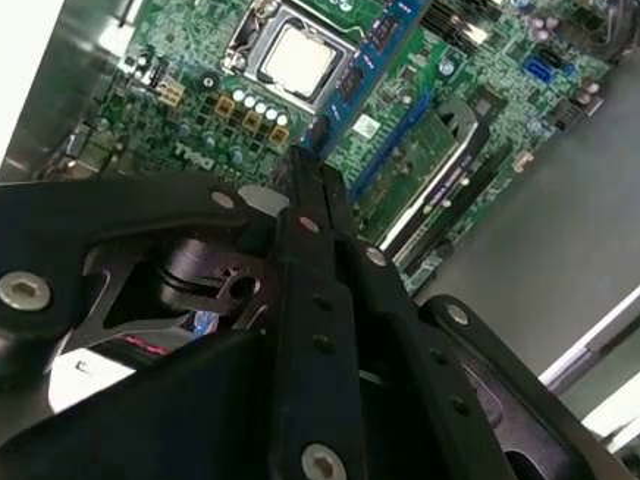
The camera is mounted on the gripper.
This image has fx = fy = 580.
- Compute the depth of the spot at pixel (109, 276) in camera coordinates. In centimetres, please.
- about 9.7 centimetres
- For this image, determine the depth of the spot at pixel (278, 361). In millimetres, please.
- about 79 millimetres
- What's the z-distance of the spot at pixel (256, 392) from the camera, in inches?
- about 3.1 inches
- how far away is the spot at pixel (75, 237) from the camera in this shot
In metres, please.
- about 0.085 metres
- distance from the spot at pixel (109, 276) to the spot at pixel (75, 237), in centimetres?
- about 1.4 centimetres
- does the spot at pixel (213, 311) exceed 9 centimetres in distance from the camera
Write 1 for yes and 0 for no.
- 1
